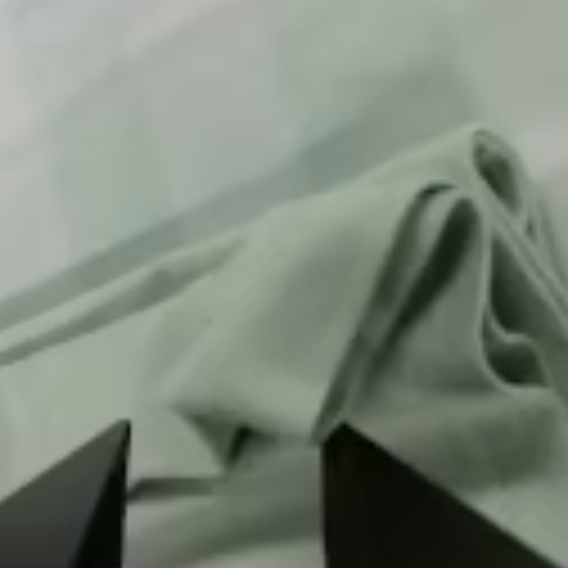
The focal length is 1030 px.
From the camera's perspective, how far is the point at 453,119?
0.18m

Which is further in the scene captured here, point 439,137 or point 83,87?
point 83,87

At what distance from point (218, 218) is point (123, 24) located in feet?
0.18

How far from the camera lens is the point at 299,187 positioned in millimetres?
217

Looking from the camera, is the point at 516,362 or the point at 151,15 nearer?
the point at 516,362

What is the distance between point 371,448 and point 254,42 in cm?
9.3

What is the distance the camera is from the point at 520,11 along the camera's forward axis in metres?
0.18

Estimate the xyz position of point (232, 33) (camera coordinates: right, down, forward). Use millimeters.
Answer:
(-11, -55, 225)

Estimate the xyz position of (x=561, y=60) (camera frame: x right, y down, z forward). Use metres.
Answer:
(0.048, -0.039, 0.181)

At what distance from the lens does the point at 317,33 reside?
0.21 metres

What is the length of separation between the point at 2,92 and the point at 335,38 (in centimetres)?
11.1

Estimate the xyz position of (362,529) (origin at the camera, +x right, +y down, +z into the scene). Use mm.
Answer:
(12, 39, 167)

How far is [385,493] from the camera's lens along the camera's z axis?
16.2 cm

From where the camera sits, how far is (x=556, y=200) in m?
0.17

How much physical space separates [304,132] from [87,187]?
0.228 feet

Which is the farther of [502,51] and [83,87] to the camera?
[83,87]

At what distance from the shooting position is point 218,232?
0.23m

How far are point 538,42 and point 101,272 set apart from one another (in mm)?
124

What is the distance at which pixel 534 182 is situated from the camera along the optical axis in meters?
0.18

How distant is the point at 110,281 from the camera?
0.26m

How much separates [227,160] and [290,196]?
19 mm
